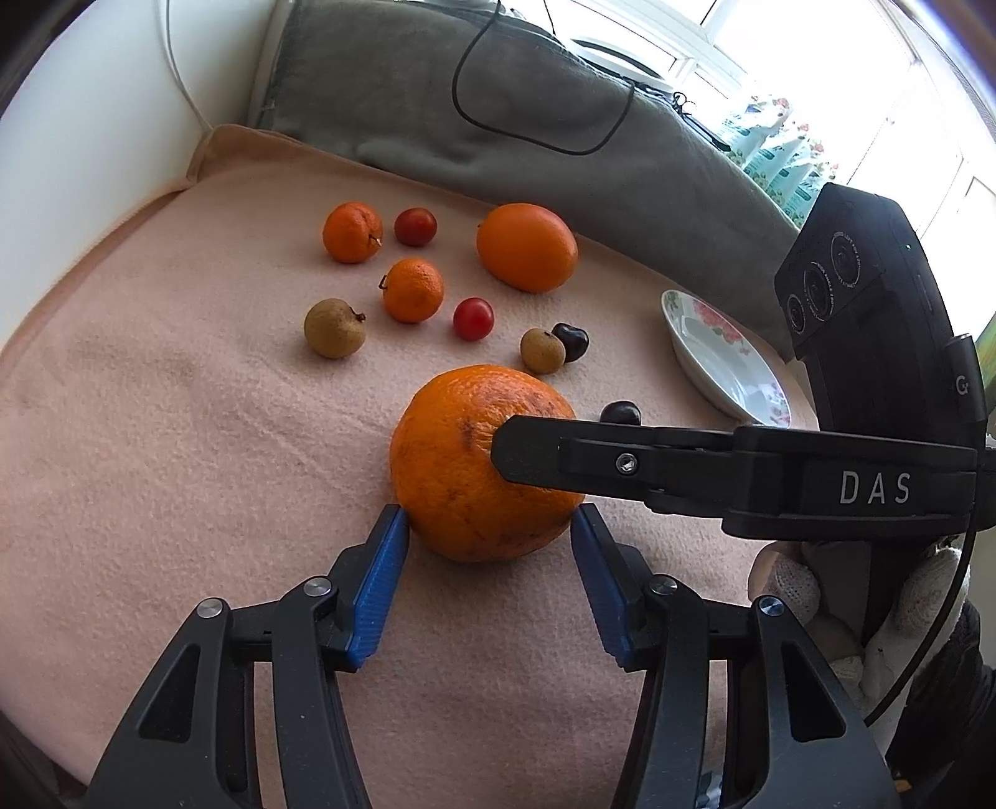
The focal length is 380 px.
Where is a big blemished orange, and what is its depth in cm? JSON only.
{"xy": [474, 461], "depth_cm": 11.0}
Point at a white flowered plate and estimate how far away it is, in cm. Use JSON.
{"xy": [726, 355], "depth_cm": 35.5}
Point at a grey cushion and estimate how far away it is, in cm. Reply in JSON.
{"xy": [474, 94], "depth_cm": 24.7}
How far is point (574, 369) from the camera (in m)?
0.24
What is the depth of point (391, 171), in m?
0.30
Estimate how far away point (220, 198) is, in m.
0.21
